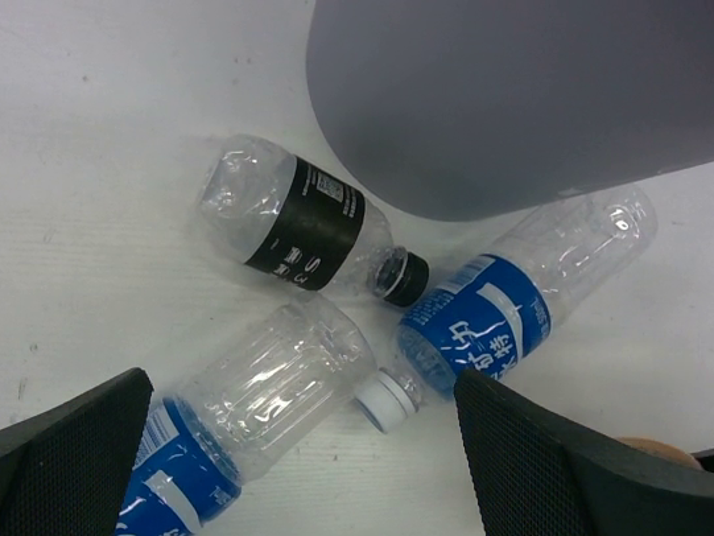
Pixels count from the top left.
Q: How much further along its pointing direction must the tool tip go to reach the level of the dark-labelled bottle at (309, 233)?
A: ~12.0 centimeters.
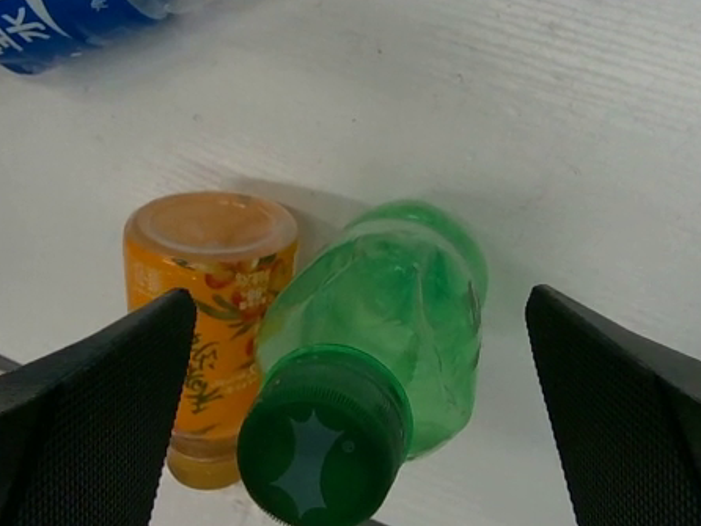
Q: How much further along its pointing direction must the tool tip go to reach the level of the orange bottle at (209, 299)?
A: ~2.8 centimeters.
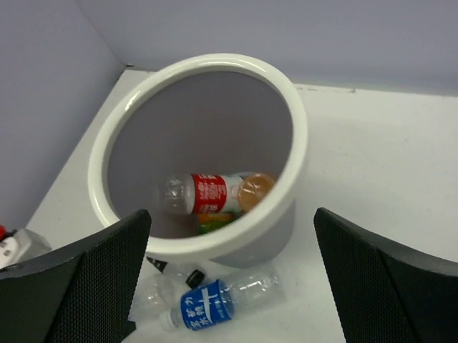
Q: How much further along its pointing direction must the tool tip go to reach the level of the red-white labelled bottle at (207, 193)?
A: ~16.9 centimeters.
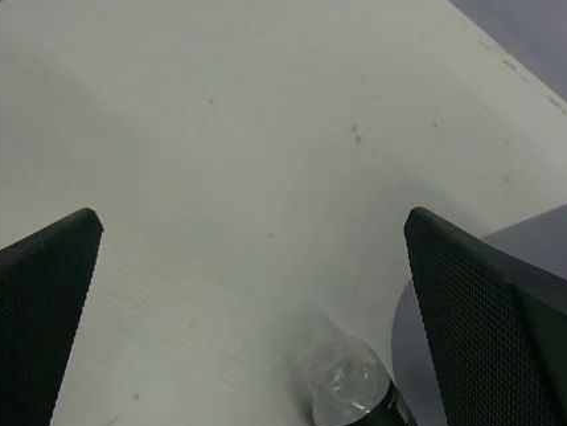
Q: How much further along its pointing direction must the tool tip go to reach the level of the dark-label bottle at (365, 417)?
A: ~1.8 centimeters.
